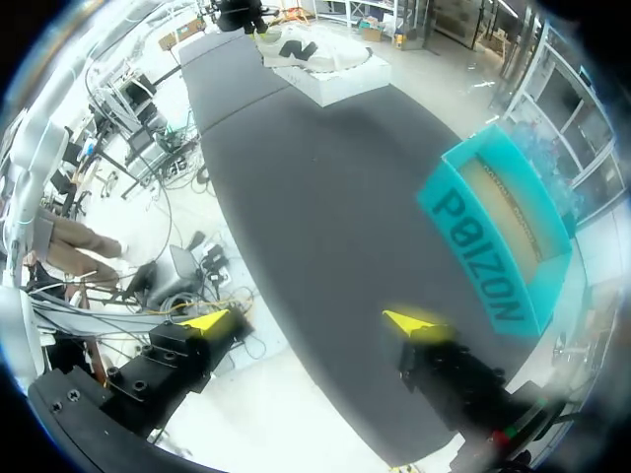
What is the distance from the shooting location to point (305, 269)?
0.422 m

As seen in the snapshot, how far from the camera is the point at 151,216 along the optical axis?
1500 millimetres

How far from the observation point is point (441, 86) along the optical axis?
1.299 ft

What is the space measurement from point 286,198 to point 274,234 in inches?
3.46

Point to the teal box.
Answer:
(498, 237)

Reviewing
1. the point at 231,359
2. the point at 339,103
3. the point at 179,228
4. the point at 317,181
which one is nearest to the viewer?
the point at 317,181

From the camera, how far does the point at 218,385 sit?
103.1cm

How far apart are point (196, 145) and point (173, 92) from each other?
5.762 feet

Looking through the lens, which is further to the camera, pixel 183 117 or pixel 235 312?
pixel 183 117

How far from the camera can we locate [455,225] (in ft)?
1.115

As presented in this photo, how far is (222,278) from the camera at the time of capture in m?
1.080

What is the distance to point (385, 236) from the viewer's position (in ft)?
1.369

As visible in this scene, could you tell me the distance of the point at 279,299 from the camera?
41.2 cm

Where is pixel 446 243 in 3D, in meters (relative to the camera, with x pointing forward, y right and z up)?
(0.393, 0.308, -0.011)

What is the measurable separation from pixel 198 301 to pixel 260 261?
853 mm

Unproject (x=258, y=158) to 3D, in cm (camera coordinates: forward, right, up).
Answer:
(52.0, -13.4, 21.7)

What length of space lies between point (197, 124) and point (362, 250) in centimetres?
73.6

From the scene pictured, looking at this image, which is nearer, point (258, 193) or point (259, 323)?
point (258, 193)
